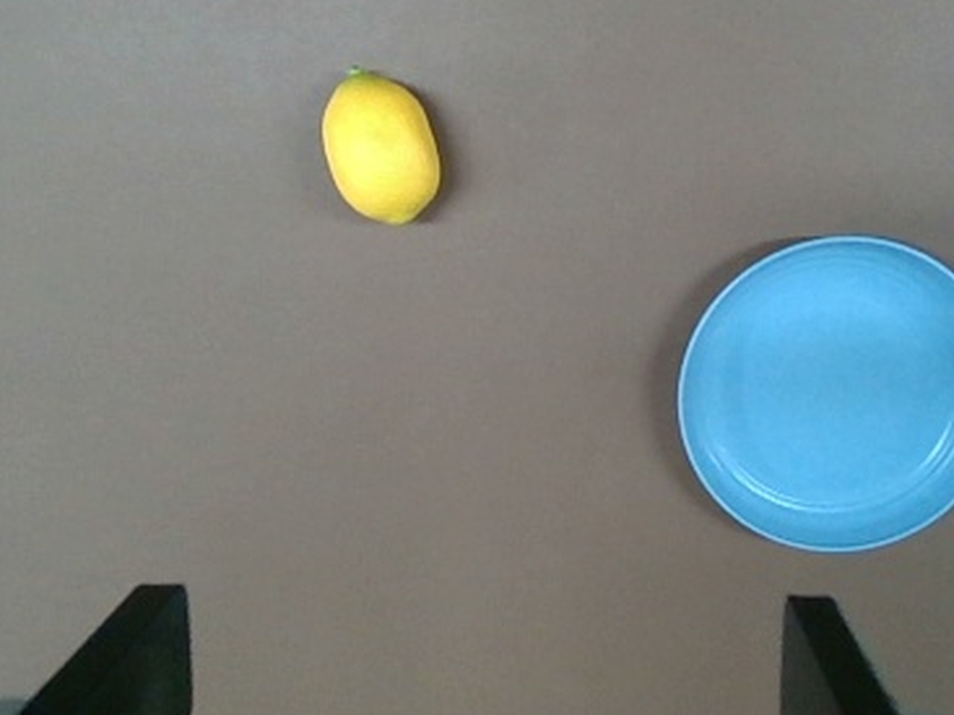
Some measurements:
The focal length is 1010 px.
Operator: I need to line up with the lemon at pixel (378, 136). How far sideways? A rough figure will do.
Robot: 9cm left
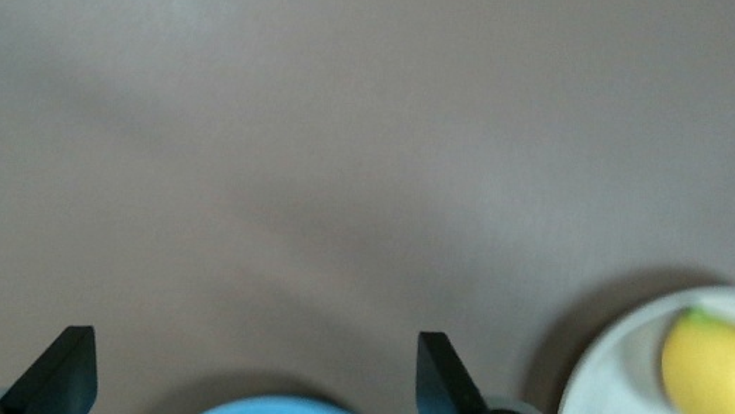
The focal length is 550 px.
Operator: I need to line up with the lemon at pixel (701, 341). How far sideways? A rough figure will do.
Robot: 25cm right
